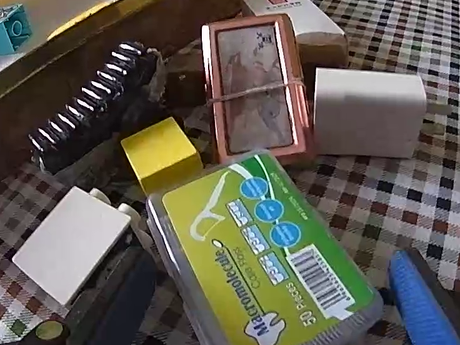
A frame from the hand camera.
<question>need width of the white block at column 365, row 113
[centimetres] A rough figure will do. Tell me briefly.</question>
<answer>To fit around the white block at column 365, row 113, the fingers should spread 5cm.</answer>
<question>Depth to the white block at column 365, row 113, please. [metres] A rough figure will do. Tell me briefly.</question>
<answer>Along the camera's viewing axis, the white block at column 365, row 113 is 0.15m out.</answer>
